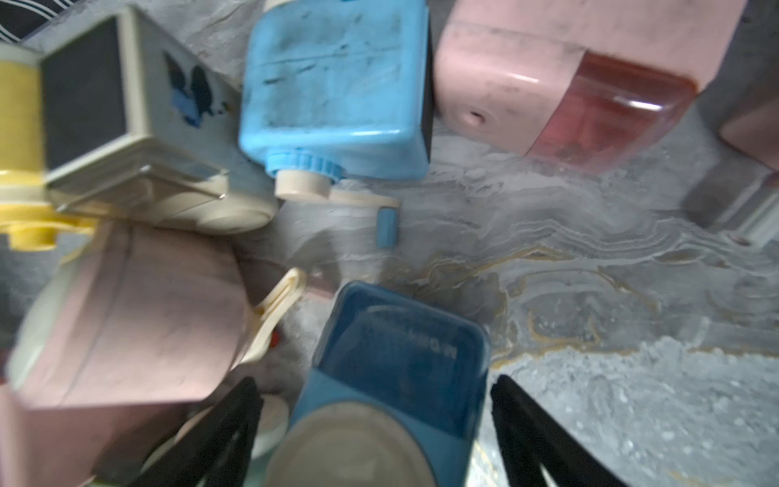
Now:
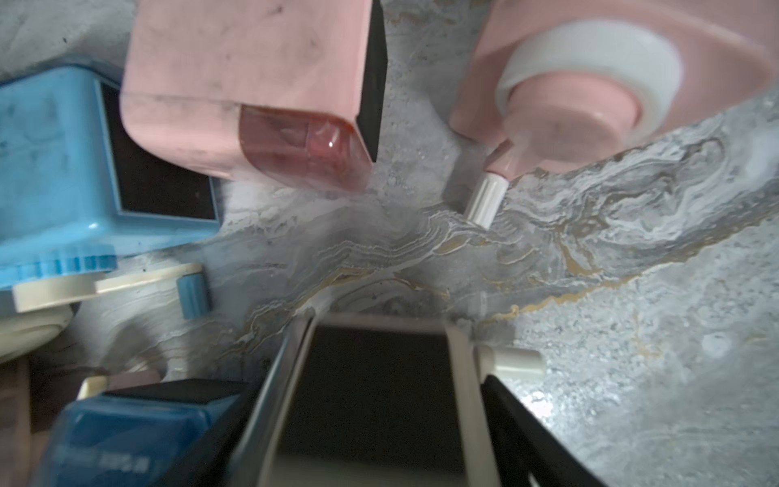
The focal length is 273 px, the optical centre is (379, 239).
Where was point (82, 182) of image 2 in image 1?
[406, 91]
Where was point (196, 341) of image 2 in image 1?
[372, 270]
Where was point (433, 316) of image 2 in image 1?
[634, 324]
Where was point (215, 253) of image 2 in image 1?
[411, 196]
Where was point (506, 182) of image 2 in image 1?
out of view
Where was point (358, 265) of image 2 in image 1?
[560, 247]
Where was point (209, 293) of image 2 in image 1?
[398, 230]
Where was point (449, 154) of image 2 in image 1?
[702, 161]
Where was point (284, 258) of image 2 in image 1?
[481, 219]
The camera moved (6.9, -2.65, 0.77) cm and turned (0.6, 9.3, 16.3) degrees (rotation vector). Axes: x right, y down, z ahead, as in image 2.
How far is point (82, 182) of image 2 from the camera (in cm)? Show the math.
In image 1: (406, 91)
Lens distortion: small, but non-square pixels can throw off triangulation
Estimated depth ≈ 8.0 cm
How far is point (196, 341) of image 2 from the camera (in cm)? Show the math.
In image 1: (372, 270)
Lens distortion: small
Corrected for the turn = (372, 270) rotated by (-0.6, -9.3, -16.3) degrees = (337, 280)
Disparity in x = 337 - 196 = 141 px
Pixels from centre = 337 - 379 = -42 px
Depth = (focal length × move right - pixels from centre × move ahead) / disparity = (273 × 6.9 - (-42) × 0.77) / 141 = (1883.7 - (-32.34)) / 141 = 1916.04 / 141 = 13.6 cm
